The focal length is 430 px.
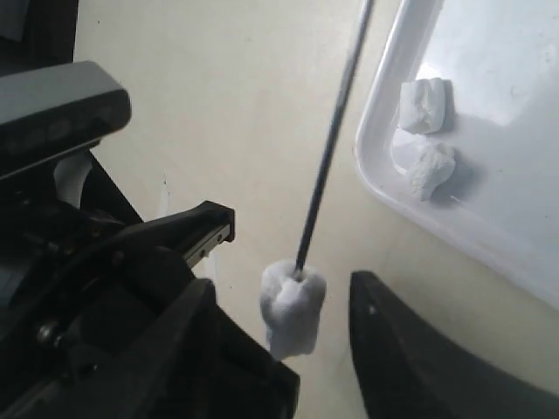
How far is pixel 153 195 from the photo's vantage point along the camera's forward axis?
484mm

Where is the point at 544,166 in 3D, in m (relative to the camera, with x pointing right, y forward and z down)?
(0.110, 0.180, -0.010)

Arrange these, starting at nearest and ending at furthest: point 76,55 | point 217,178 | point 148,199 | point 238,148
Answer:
point 238,148 < point 217,178 < point 148,199 < point 76,55

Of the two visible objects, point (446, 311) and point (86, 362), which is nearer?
point (86, 362)

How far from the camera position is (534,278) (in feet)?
0.591

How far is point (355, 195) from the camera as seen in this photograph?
0.260 m

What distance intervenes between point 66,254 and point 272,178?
0.633 feet

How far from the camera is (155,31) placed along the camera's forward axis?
46.2cm

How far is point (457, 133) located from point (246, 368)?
0.487 feet

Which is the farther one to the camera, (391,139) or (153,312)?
(391,139)

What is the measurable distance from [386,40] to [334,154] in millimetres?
72

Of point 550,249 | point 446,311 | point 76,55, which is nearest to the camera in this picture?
point 550,249

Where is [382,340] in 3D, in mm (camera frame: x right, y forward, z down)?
(20, 84, 29)

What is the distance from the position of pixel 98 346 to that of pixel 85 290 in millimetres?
23

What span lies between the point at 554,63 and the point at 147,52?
16.18 inches

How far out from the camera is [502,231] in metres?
0.193

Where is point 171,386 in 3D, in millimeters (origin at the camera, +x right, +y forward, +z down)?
(-18, 72, 32)

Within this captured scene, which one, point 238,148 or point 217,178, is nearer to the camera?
point 238,148

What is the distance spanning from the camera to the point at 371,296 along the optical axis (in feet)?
0.327

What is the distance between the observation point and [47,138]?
15.1 cm

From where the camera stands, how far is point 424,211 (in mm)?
217

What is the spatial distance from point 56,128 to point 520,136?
185 mm

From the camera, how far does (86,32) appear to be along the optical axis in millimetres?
639
